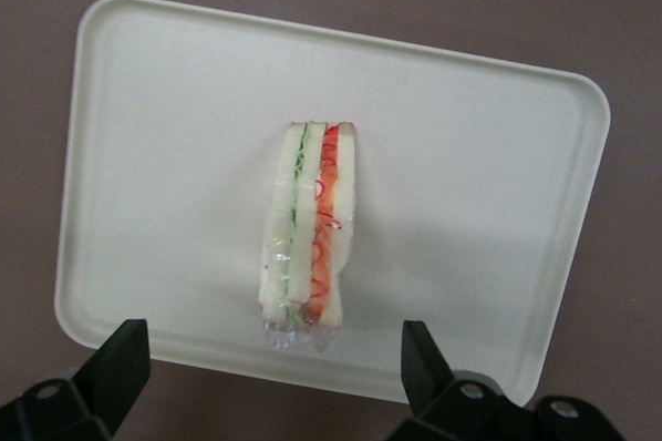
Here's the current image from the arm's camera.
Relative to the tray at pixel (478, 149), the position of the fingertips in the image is lower.
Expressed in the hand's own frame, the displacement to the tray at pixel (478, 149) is 133 millimeters right, 56 millimeters up and 154 millimeters forward.
